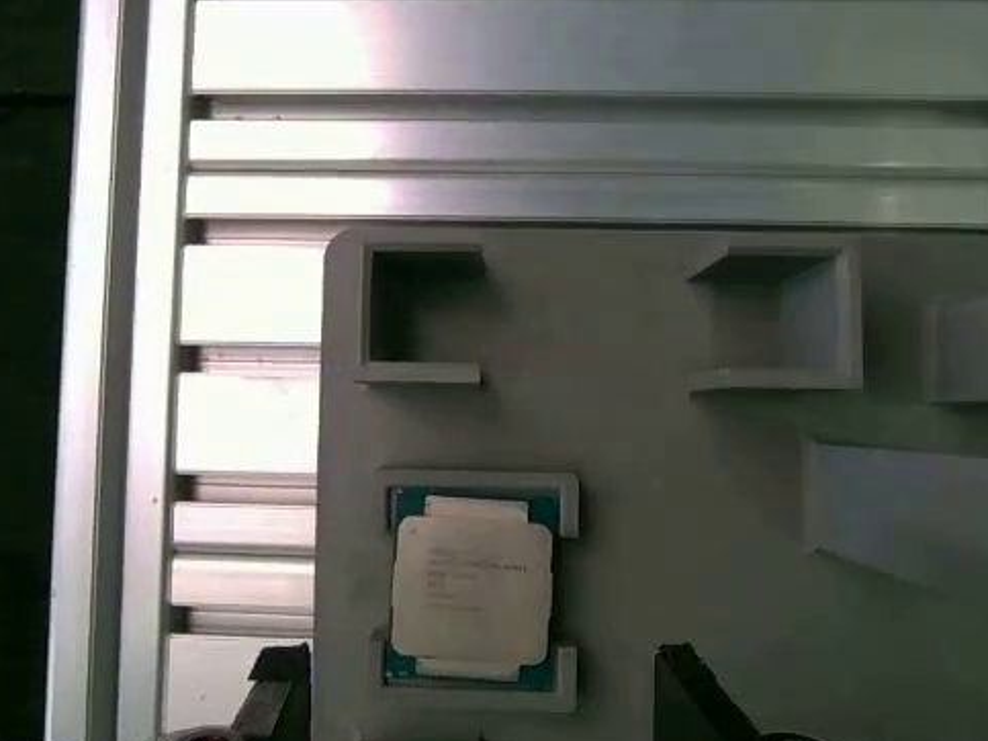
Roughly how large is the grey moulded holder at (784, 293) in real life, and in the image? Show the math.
Actual size ≈ 3.8 cm
Edge pixels: (774, 237), (776, 389)
Size in the image = √((776 − 774)² + (389 − 237)²) = 152 px
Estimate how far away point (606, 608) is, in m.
0.234
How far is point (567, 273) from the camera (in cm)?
24.2
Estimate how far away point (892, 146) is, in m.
0.246
